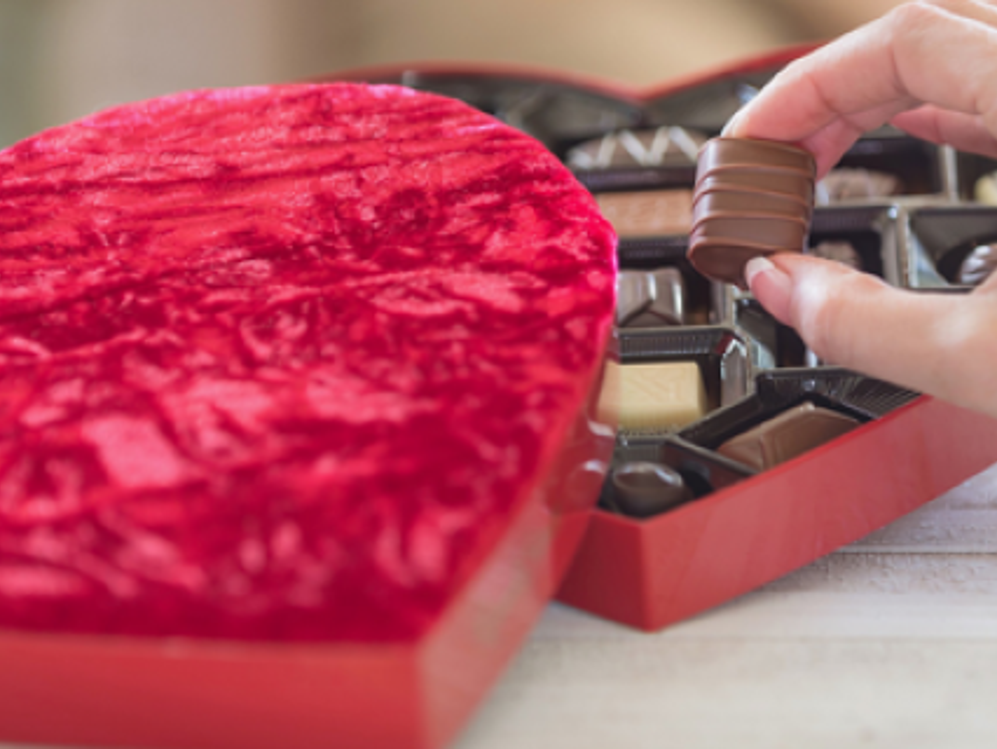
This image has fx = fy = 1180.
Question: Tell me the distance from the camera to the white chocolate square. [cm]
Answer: 31.9

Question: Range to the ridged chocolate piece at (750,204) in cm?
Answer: 27.2

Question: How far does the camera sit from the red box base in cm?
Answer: 24.6

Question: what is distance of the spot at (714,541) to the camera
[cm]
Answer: 23.7

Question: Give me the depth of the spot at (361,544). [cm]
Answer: 19.0

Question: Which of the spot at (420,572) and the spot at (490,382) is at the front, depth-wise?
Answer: spot at (420,572)

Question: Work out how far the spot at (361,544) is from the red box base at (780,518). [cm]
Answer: 9.8

